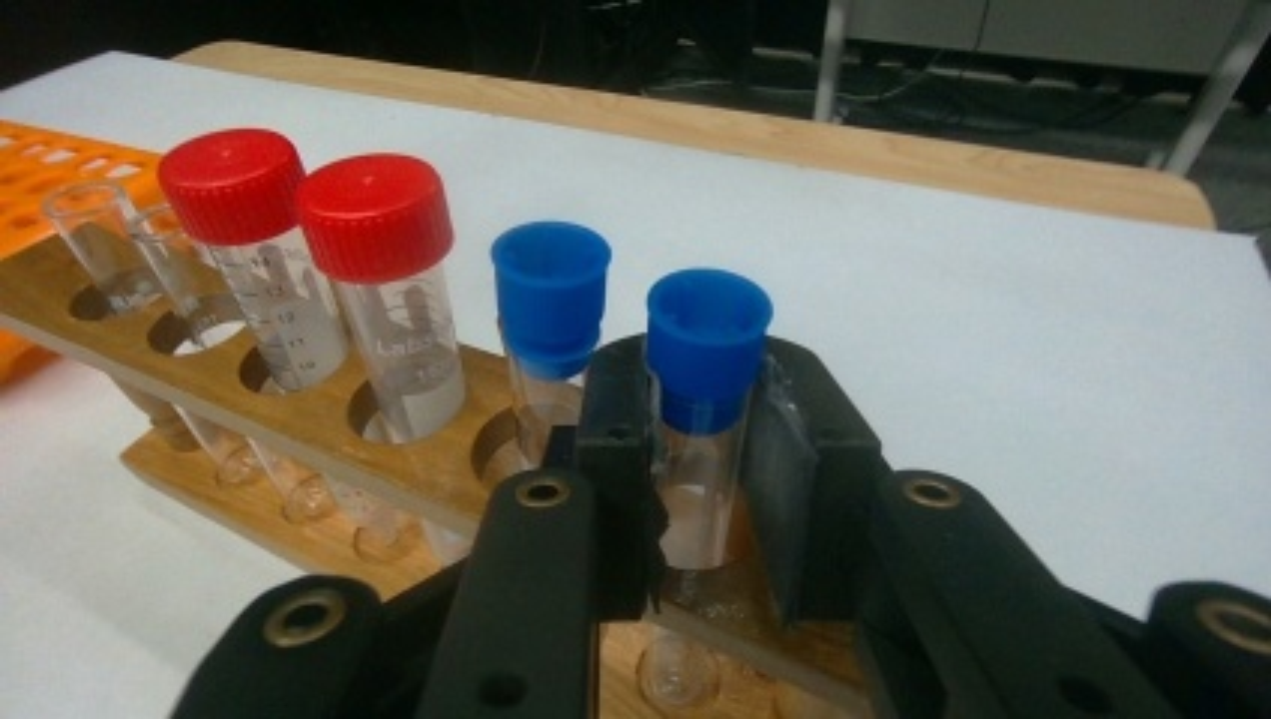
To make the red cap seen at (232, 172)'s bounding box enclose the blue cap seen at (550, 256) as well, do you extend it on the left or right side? Right.
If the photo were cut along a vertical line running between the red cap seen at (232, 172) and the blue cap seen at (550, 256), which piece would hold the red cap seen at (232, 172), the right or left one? Left.
